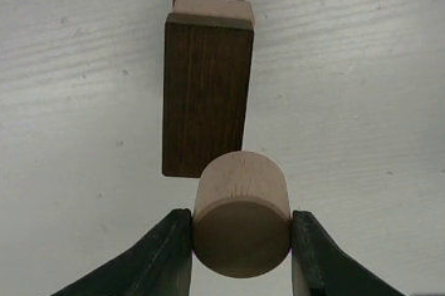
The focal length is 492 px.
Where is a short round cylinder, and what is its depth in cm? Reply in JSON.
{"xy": [243, 194], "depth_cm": 13.5}
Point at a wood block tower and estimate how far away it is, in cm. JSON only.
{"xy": [208, 97], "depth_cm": 17.4}
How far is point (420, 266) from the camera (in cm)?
32.9
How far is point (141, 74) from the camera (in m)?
0.245
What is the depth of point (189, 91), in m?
0.173
